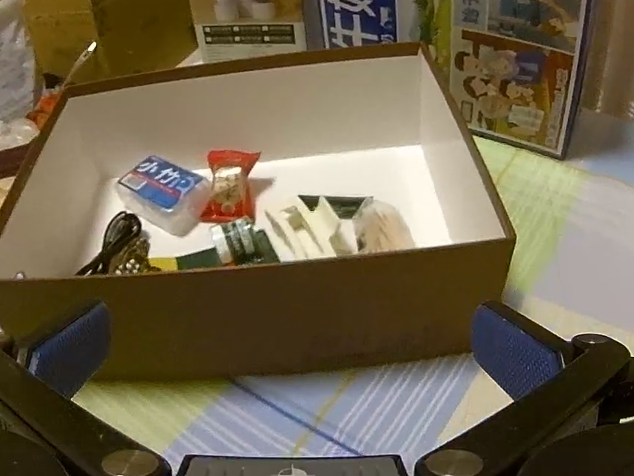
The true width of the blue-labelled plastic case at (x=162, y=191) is 6 cm.
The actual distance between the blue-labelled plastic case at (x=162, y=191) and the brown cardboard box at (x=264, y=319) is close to 21 cm.
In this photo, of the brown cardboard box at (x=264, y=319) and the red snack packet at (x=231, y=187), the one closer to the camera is the brown cardboard box.
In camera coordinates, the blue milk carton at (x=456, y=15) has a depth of 48 cm.
